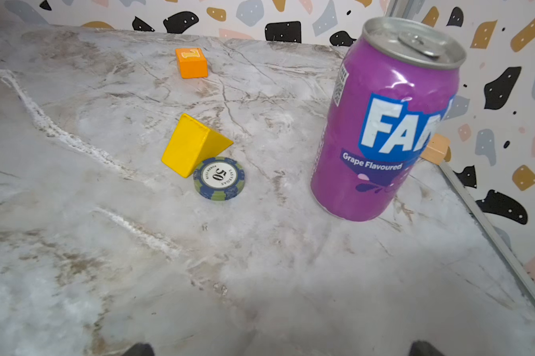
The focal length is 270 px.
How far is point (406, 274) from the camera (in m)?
0.190
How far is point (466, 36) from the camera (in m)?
0.320
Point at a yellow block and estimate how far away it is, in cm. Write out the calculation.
Location: (197, 143)
Endpoints: (180, 174), (208, 127)
Size in pixels = sqrt((208 - 180)**2 + (174 - 127)**2) = 55 px
Actual size ~ 4.1 cm
Depth = focal length * actual size / size in pixels = 270 * 4.1 / 55 = 20.1 cm
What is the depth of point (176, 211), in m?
0.194
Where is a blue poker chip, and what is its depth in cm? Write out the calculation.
Location: (218, 174)
Endpoints: (193, 178), (245, 178)
Size in pixels = 245 - 193 = 52 px
Actual size ~ 3.9 cm
Depth = focal length * actual size / size in pixels = 270 * 3.9 / 52 = 20.2 cm
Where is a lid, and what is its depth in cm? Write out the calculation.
Location: (406, 40)
Endpoints: (363, 26), (464, 59)
Size in pixels = sqrt((464 - 363)**2 + (59 - 26)**2) = 106 px
Actual size ~ 5.2 cm
Depth = focal length * actual size / size in pixels = 270 * 5.2 / 106 = 13.2 cm
